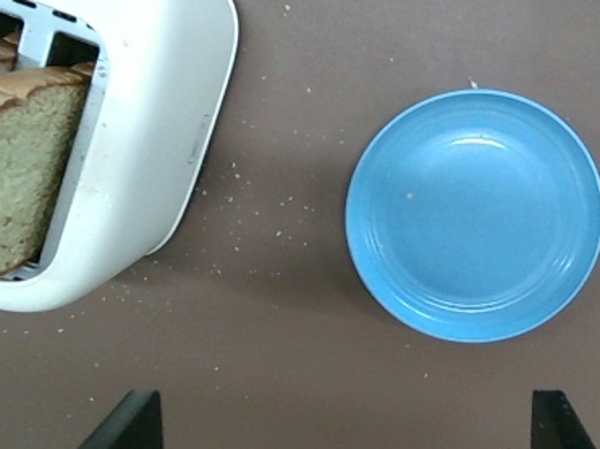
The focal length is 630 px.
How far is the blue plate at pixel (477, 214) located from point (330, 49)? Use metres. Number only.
0.173
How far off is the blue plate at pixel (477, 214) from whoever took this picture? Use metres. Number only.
0.483
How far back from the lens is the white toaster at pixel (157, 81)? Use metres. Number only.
0.347
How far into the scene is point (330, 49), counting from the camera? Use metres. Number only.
0.475
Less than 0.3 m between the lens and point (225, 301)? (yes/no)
No
